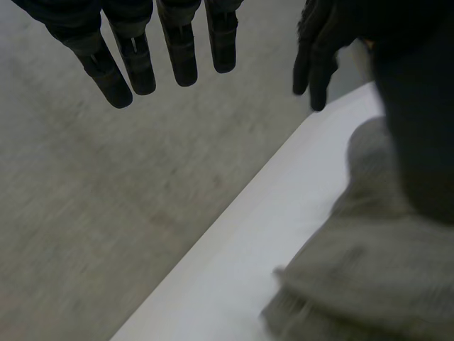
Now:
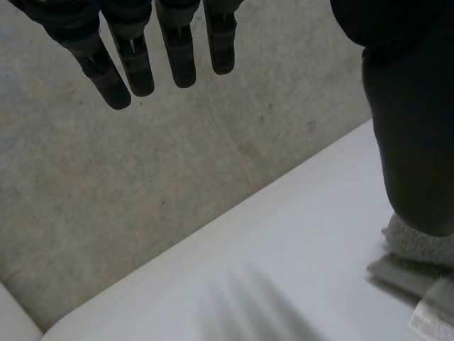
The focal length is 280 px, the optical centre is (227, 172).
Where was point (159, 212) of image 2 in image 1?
[74, 316]
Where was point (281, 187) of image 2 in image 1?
[202, 248]
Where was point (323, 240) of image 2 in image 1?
[242, 298]
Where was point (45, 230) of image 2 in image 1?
out of view
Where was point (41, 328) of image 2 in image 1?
out of view
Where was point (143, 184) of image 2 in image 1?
[48, 290]
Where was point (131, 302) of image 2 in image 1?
out of view
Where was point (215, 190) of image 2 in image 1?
[136, 270]
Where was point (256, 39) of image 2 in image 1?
[145, 112]
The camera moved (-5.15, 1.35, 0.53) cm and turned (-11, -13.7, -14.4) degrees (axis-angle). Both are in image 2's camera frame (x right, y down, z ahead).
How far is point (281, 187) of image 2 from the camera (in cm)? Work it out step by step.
Match in image 1: (202, 248)
Lens distortion: small
With the camera's turn undone = (202, 248) rotated by (11, 13.7, 14.4) degrees = (258, 193)
Shift in x = 258 - 281 = -23 px
Pixels from centre = 258 - 227 = 31 px
Depth = (focal length * move right - pixels from centre * move ahead) / shift = (280 * (-5.15) - 31 * 0.53) / (-23) = (-1442 - 16.43) / (-23) = -1458.43 / (-23) = 63.4 cm
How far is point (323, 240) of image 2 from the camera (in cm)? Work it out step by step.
Match in image 1: (242, 298)
Lens distortion: small
With the camera's turn undone = (242, 298) rotated by (11, 13.7, 14.4) degrees = (283, 249)
Shift in x = 283 - 323 = -40 px
Pixels from centre = 283 - 227 = 56 px
Depth = (focal length * move right - pixels from centre * move ahead) / shift = (280 * (-5.15) - 56 * 0.53) / (-40) = (-1442 - 29.68) / (-40) = -1471.68 / (-40) = 36.8 cm
